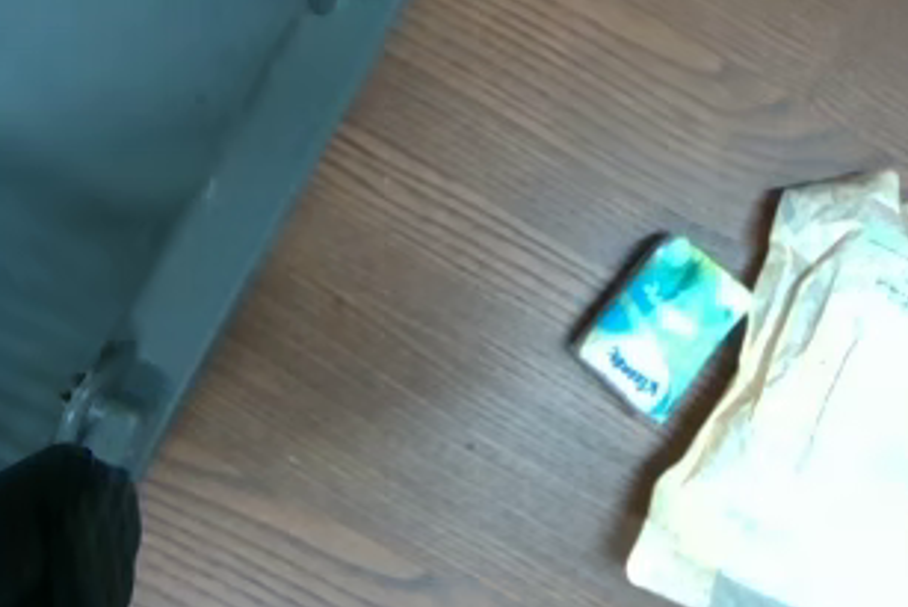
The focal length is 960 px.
Work out how long the small teal packet @ (675, 309) is. Roughly is fine. Answer: Approximately 73 mm
What's the depth to the beige pouch @ (814, 501)? Roughly is fine. Answer: Approximately 436 mm
To grasp the small teal packet @ (675, 309), what opening width is needed? Roughly is fine. Answer: Approximately 50 mm
Depth estimate for the small teal packet @ (675, 309), please. Roughly is fine. Answer: Approximately 440 mm
